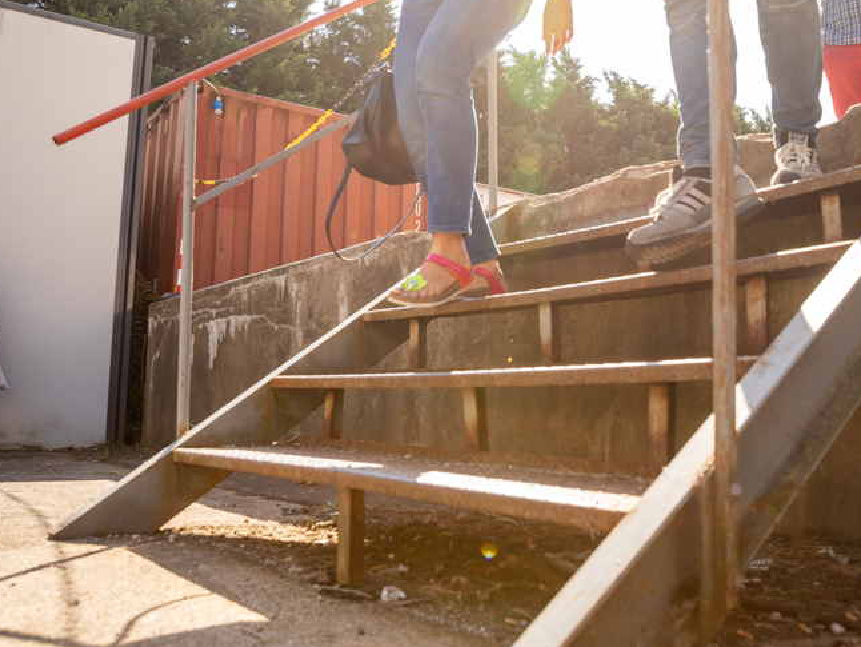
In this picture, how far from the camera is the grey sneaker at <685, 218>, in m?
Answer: Estimated at 2.09 m.
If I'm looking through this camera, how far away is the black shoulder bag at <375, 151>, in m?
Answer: The depth is 2.71 m.
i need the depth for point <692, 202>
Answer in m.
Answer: Looks like 2.10 m.
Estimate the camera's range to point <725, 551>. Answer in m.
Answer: Looks like 1.43 m.
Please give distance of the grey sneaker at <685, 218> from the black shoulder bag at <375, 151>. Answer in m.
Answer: I'd say 1.04 m.
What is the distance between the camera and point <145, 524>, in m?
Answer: Roughly 2.41 m from the viewpoint.
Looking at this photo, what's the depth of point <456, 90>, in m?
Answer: 2.44 m from the camera.
